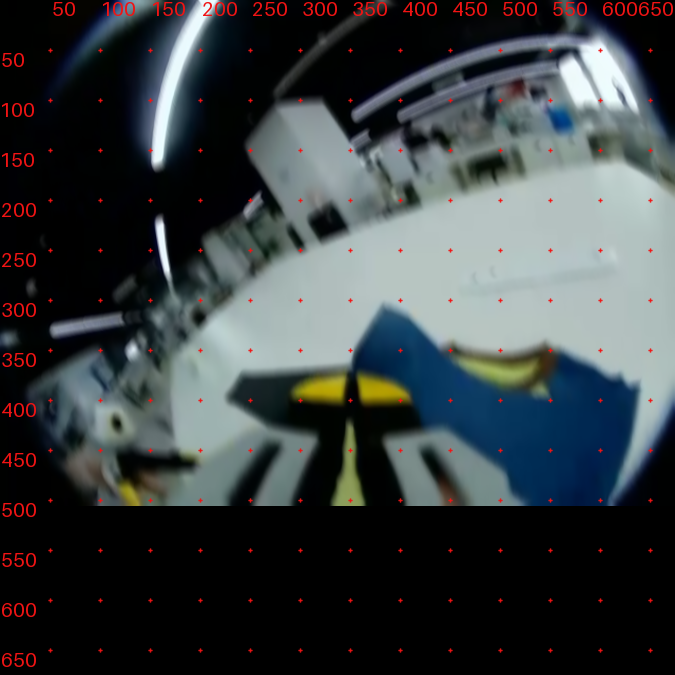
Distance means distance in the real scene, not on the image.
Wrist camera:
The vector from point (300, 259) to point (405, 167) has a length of 155.5 cm.
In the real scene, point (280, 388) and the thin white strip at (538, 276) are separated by 47.0 cm, point to point.
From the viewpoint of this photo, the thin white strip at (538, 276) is 24.3 cm away.
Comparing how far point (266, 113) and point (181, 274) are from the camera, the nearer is point (266, 113).
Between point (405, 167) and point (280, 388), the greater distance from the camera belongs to point (405, 167).
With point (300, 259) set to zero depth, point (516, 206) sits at -86.7 cm.
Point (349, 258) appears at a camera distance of 79.4 cm.
